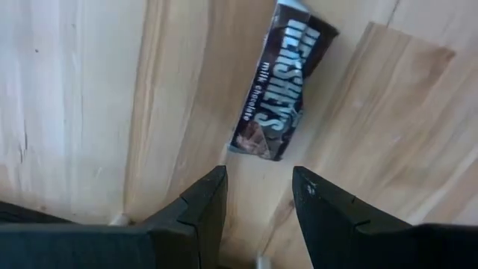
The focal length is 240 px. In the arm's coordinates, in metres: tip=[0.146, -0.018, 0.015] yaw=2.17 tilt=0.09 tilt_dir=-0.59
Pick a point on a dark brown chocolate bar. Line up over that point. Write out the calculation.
Dark brown chocolate bar: pixel (301, 36)
Going straight down, the gripper lands at: (263, 151)
Offset right in the image ≈ 0.013 m
Offset up in the image ≈ 0.060 m
Image right, in the arm's axes = (cos(yaw), sin(yaw)) = (cos(2.17), sin(2.17)) = (-0.564, 0.826)
Image up, in the arm's axes = (-sin(yaw), cos(yaw)) = (-0.826, -0.564)
Move = offset right × image right + offset up × image up = 0.013 × (-0.564, 0.826) + 0.060 × (-0.826, -0.564) = (-0.057, -0.023) m
New position = tip + move = (0.146, -0.018) + (-0.057, -0.023) = (0.089, -0.041) m
Length of the move = √((-0.057)² + (-0.023)²) = 0.061 m
Lined up before moving (within 0.02 m)? 0.061 ≥ 0.02, so no
